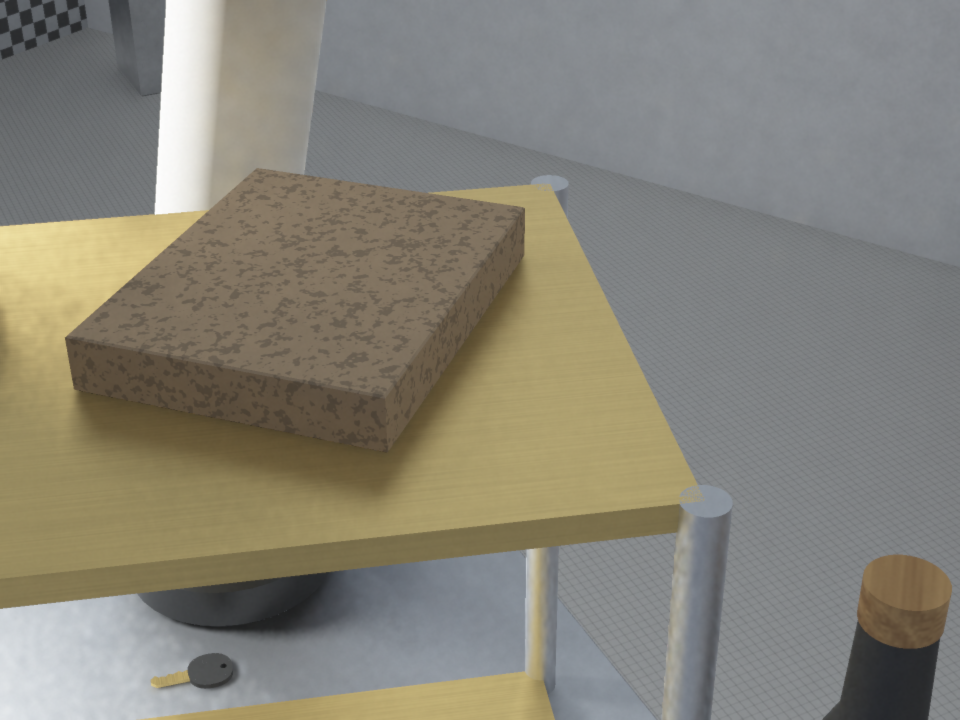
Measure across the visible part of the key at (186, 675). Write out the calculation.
True span: about 4.8 cm
Edges: (151, 682), (232, 666)
Span in pixels = sqrt((232 - 151)^2 + (682 - 666)^2) = 83 px
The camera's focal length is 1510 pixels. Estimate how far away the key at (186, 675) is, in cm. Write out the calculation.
Distance = focal length * true span / span in pixels = 1510 * 4.8 / 83 = 87.3 cm
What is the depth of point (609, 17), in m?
3.473
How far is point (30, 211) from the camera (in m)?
3.495
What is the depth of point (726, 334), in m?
3.003
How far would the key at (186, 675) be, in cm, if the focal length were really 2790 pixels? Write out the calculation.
Distance = focal length * true span / span in pixels = 2790 * 4.8 / 83 = 161.3 cm
